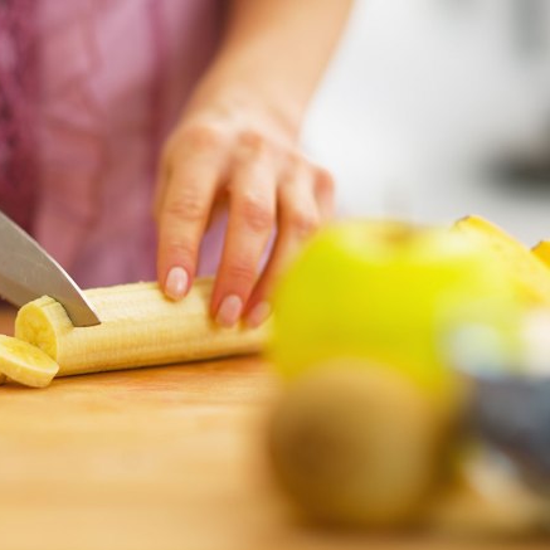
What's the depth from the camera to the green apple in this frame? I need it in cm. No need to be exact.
About 57 centimetres

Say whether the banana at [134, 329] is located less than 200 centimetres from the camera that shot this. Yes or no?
Yes

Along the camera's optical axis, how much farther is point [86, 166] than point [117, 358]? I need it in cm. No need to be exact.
About 21 centimetres

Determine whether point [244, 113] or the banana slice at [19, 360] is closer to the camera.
The banana slice at [19, 360]

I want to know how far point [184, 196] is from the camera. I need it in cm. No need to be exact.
About 80 centimetres

